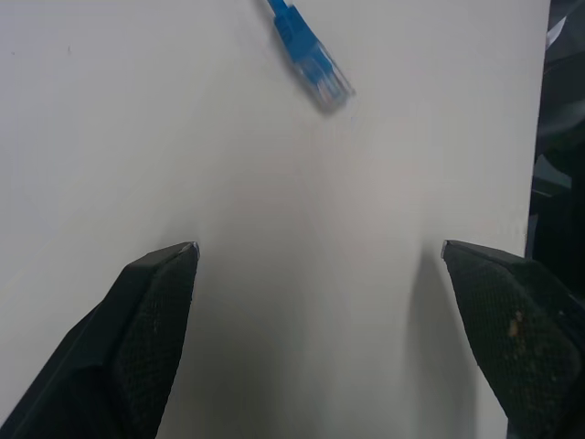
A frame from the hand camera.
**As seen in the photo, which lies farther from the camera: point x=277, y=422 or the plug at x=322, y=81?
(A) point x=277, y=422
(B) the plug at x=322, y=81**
(B) the plug at x=322, y=81

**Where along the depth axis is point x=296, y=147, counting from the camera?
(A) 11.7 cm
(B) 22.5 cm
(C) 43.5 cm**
(A) 11.7 cm

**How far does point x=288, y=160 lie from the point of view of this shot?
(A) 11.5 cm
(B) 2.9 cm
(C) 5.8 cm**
(A) 11.5 cm

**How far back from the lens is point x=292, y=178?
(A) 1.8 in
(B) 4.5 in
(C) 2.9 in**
(B) 4.5 in

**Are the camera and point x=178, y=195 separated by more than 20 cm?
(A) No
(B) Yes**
(A) No

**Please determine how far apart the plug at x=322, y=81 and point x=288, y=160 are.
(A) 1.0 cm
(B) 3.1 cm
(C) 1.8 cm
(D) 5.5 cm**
(B) 3.1 cm

